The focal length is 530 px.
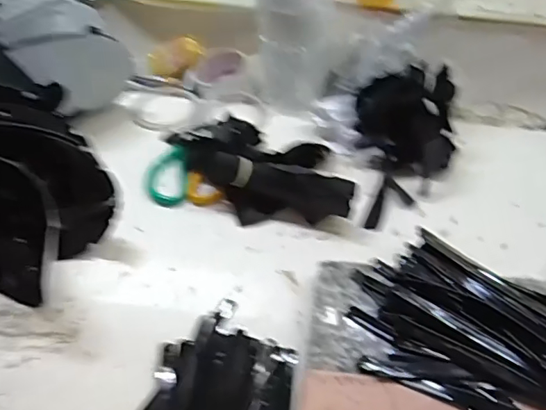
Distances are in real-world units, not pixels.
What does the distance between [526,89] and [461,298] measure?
44.1cm

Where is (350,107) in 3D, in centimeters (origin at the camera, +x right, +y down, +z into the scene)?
(10.7, -13.2, 70.8)

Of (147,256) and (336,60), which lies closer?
(147,256)

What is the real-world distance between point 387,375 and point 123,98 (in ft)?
1.778

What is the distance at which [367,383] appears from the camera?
45.8cm

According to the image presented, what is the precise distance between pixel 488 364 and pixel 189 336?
0.932 ft

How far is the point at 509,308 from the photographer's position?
47.0cm

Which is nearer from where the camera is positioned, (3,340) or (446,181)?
(3,340)

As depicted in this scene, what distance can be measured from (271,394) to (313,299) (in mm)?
109

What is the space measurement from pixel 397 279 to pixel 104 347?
0.294m

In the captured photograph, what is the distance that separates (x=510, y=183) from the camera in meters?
0.635

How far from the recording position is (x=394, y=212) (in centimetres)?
62.1

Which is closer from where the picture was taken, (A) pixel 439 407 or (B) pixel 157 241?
(A) pixel 439 407

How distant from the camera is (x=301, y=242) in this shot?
1.965 feet

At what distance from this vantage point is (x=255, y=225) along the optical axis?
626mm

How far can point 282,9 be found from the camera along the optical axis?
704mm

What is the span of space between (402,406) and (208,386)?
17.0 cm

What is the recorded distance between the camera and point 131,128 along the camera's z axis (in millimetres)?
738

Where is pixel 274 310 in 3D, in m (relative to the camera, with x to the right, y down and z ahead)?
(0.003, 0.108, 0.542)

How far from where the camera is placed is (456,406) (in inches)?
16.90

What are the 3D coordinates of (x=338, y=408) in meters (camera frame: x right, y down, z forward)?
(0.058, 0.176, 0.448)

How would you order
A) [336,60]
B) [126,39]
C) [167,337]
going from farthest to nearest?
[126,39], [336,60], [167,337]

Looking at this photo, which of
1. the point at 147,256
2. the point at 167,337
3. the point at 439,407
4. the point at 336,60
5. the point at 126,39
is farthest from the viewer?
the point at 126,39
